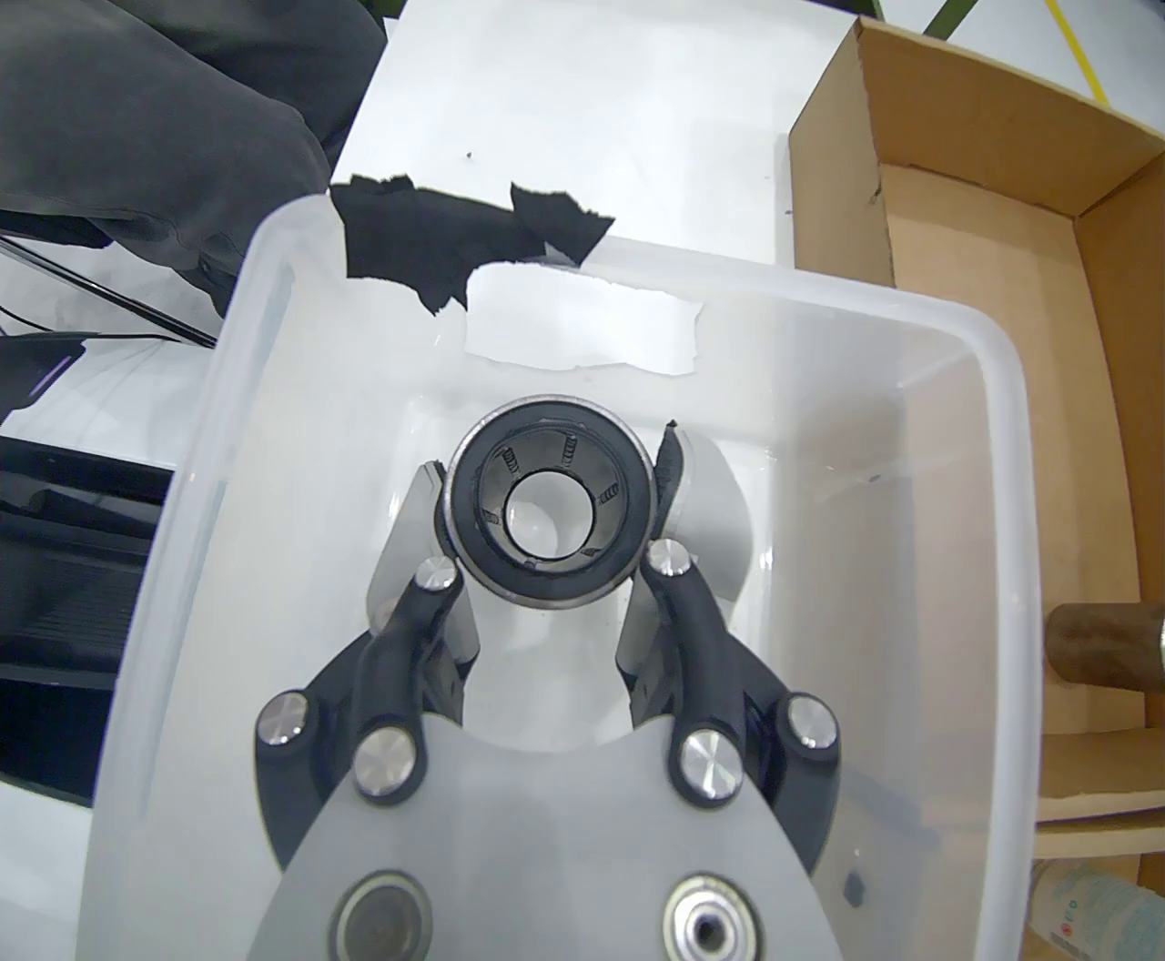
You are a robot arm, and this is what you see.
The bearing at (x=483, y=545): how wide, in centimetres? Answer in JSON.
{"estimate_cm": 5.1}
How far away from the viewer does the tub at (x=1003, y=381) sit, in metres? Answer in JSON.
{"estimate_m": 0.105}
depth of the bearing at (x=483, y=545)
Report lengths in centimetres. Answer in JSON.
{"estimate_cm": 10.5}
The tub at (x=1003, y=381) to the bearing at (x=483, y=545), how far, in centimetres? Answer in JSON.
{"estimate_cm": 14.0}
